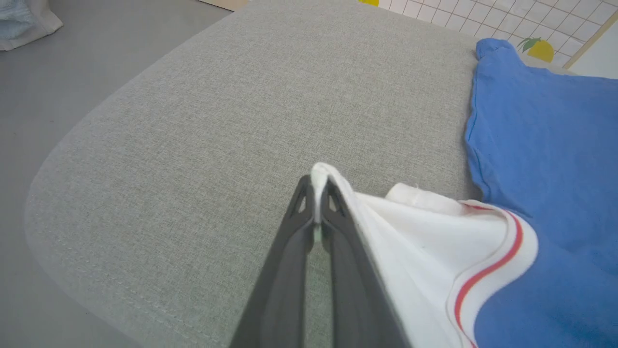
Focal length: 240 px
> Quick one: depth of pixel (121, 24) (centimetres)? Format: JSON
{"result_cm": 89}
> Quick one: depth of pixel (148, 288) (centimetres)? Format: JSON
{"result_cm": 15}
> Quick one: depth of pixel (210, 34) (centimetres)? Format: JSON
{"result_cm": 29}
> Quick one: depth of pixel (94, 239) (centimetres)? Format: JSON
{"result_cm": 16}
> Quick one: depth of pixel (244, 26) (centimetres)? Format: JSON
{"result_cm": 30}
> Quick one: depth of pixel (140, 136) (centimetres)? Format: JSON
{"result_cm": 20}
